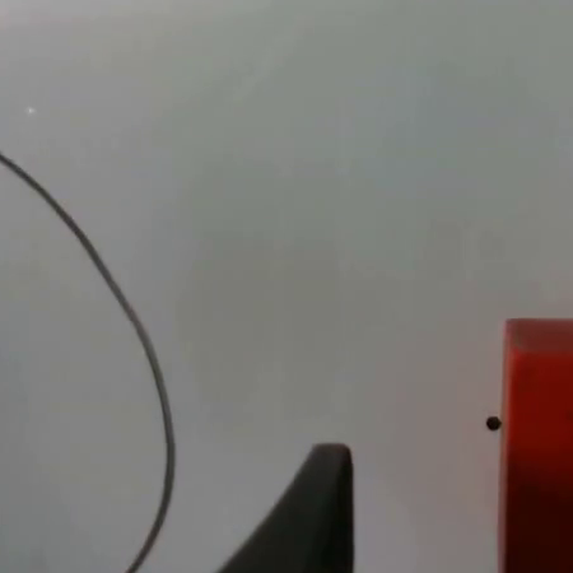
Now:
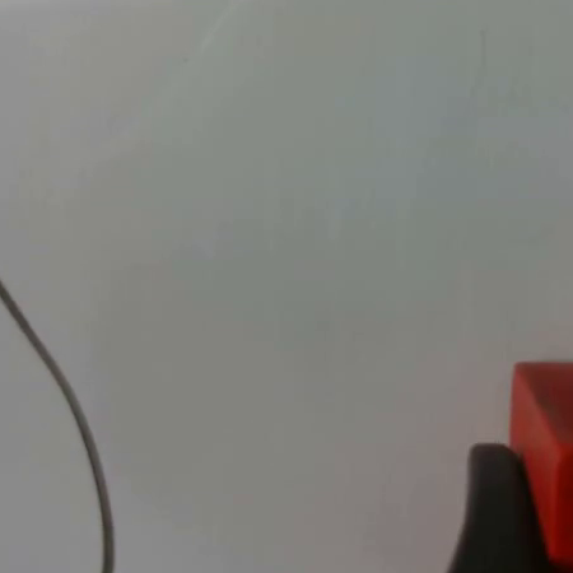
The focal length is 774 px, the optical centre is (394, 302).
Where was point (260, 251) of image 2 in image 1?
[302, 221]
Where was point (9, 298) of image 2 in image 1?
[95, 257]
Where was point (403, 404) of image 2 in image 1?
[416, 346]
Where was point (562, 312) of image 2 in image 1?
[546, 272]
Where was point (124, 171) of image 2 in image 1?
[193, 155]
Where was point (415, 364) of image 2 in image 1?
[427, 314]
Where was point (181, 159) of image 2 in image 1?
[240, 146]
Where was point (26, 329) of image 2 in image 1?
[109, 283]
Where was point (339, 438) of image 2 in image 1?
[364, 374]
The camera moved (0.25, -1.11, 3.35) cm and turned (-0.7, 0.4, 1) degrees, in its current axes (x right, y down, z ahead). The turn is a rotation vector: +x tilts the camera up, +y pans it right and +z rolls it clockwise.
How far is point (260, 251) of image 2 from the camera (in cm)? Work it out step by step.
Match in image 1: (302, 221)
Lens distortion: small
Without the rotation = (302, 221) rotated by (0.7, -0.4, -1) degrees = (295, 213)
Parallax in y = 213 - 251 = -38 px
Pixels from centre = 213 - 302 = -89 px
Depth = (focal length · move down - pixels from centre · move ahead) / parallax = (774 · (-1.11) - (-89) · 3.35) / (-38) = (-859.14 - (-298.15)) / (-38) = -560.99 / (-38) = 14.8 cm
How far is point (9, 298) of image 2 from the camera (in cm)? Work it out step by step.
Match in image 1: (95, 257)
Lens distortion: small
Without the rotation = (95, 257) rotated by (0.7, -0.4, -1) degrees = (88, 253)
Parallax in x = 88 - 9 = 79 px
Pixels from centre = 88 - 394 = -306 px
Depth = (focal length · move right - pixels from centre · move ahead) / parallax = (774 · 0.25 - (-306) · 3.35) / 79 = (193.5 - (-1025.1)) / 79 = 1218.6 / 79 = 15.4 cm
